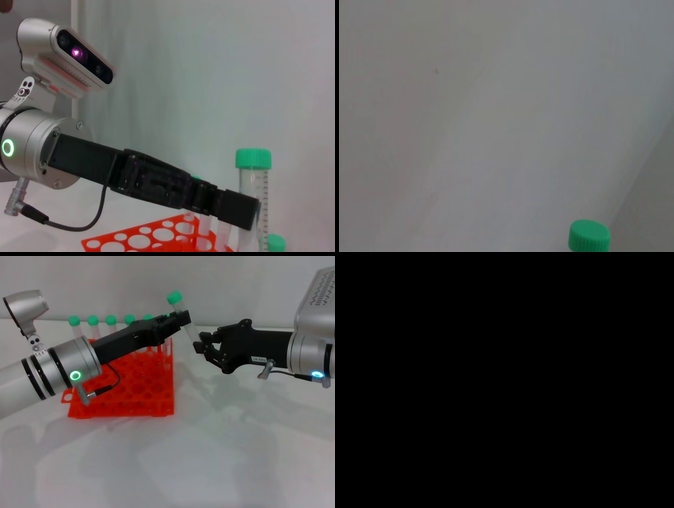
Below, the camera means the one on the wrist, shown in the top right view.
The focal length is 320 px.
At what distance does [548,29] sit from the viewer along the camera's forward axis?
0.40 m

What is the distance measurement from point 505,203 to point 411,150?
19.0 cm

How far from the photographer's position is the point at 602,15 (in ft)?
1.46

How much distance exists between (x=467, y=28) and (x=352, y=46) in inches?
4.43

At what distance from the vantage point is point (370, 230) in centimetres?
36.8

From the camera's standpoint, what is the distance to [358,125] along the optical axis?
31.6 cm

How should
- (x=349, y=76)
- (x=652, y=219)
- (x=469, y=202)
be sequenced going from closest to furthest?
(x=349, y=76) → (x=469, y=202) → (x=652, y=219)

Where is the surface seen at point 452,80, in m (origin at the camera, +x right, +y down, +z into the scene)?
(-0.055, -0.051, 0.350)

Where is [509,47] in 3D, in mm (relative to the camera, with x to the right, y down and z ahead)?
(7, -93, 373)

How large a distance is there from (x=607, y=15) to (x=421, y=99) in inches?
11.33

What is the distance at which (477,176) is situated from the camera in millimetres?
432

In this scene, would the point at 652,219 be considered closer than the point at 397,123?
No

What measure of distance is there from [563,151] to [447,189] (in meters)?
0.21

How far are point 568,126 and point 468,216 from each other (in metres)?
0.21

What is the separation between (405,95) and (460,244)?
0.815 ft

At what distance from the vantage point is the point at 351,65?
0.951 ft

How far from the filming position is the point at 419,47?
0.31 metres

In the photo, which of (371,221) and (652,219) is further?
(652,219)

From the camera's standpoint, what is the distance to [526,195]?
0.51 metres

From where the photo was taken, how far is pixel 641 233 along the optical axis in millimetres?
745

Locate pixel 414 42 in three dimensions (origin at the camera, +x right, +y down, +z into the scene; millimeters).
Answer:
(-85, -82, 310)

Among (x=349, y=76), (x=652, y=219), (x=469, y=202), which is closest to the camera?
(x=349, y=76)
